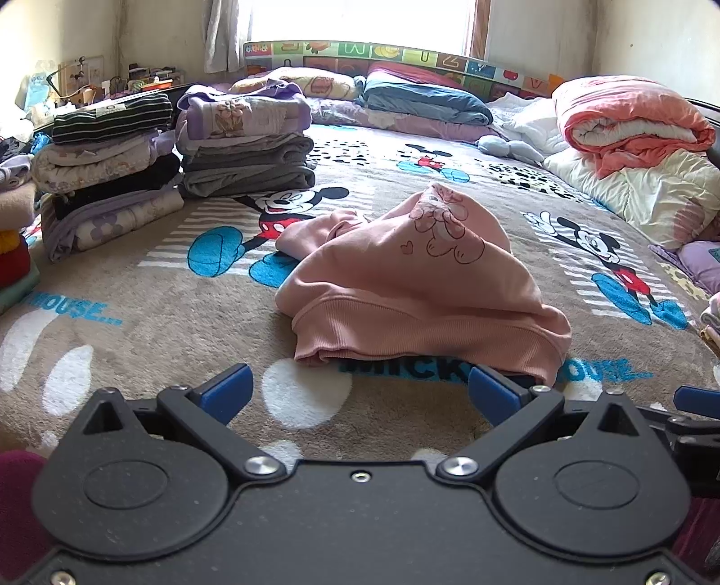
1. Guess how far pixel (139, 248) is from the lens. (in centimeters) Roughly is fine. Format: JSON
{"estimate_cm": 40}
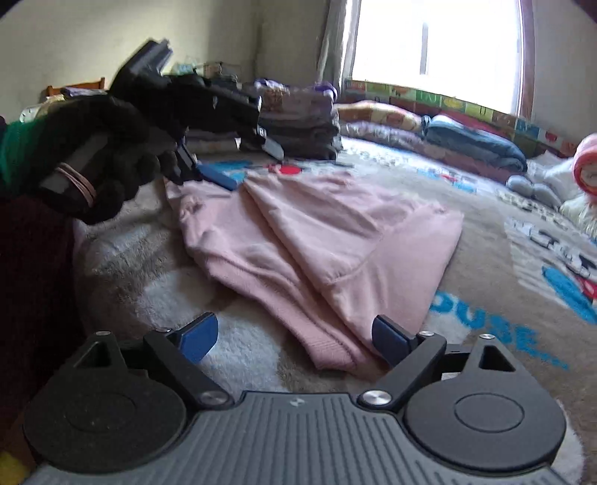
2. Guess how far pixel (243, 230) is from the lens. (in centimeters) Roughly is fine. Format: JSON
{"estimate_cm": 26}
